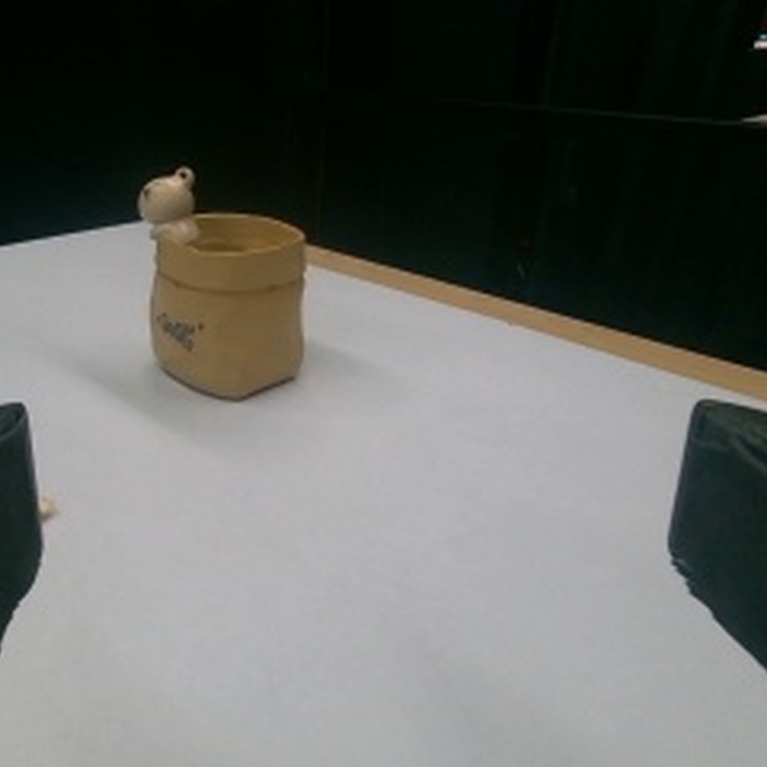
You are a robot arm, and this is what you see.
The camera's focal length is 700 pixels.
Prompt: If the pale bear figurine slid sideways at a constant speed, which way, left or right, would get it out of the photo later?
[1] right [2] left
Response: 1

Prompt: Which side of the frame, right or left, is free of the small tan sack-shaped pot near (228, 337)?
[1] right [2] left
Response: 1

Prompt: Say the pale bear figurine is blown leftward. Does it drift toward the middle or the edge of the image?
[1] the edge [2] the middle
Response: 1

